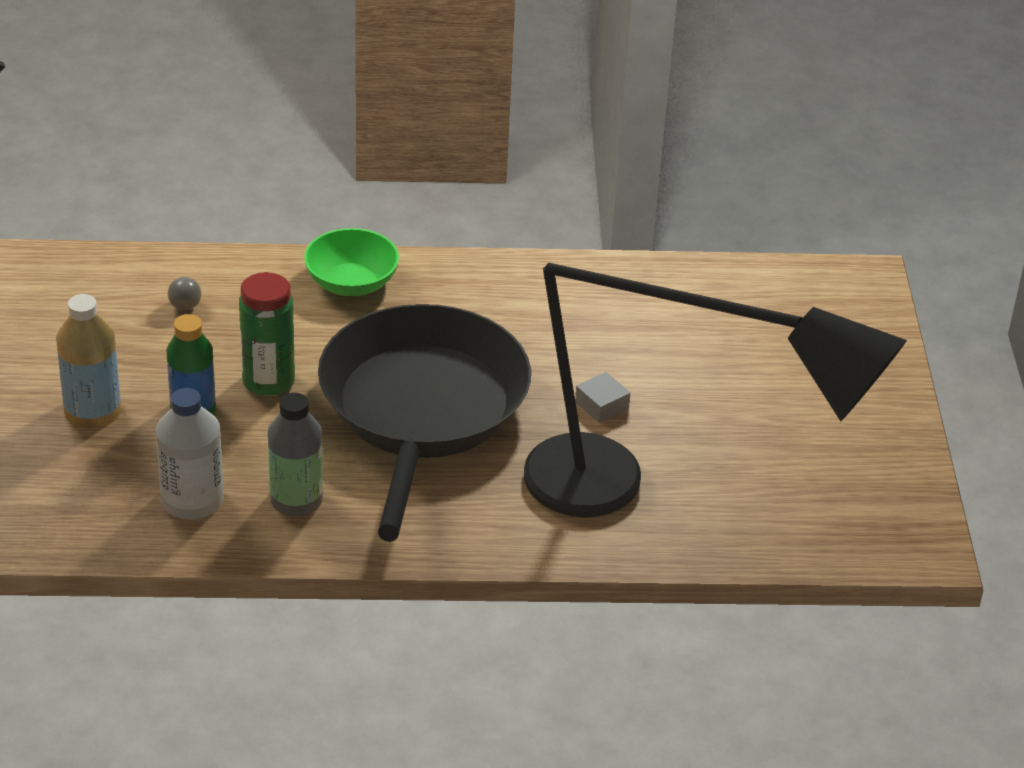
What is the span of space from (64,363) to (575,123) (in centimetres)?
212.8

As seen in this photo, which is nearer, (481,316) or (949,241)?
(481,316)

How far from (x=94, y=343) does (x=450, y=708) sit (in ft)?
3.47

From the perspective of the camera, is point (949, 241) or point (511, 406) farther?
point (949, 241)

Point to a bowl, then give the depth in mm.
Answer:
[351, 261], 2873 mm

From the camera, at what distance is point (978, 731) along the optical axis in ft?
11.23

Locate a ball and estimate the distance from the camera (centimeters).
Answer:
(184, 293), 276.9 centimeters

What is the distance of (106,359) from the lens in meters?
2.58

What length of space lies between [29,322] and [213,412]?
27.6 cm

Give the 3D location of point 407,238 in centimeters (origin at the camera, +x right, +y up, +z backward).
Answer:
(-18.8, 26.2, -426.2)

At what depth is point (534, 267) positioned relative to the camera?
288.7cm

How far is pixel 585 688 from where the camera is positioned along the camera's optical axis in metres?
3.45

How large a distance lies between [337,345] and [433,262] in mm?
236

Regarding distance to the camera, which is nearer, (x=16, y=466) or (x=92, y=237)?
(x=16, y=466)

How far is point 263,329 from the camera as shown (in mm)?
2614

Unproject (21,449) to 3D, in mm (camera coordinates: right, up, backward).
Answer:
(-538, -72, -2601)

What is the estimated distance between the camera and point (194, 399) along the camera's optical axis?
96.79 inches

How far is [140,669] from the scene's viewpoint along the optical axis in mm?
3448

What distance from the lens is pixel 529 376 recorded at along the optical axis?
266.1 cm
